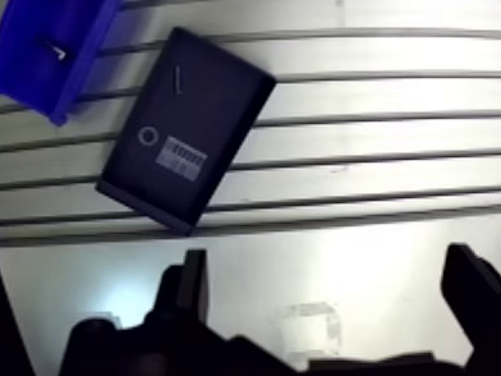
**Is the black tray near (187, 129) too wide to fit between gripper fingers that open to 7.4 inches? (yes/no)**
no

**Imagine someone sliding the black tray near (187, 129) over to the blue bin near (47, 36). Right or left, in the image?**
left

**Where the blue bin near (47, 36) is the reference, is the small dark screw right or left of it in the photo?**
right

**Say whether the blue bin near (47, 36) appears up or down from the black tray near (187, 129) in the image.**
up

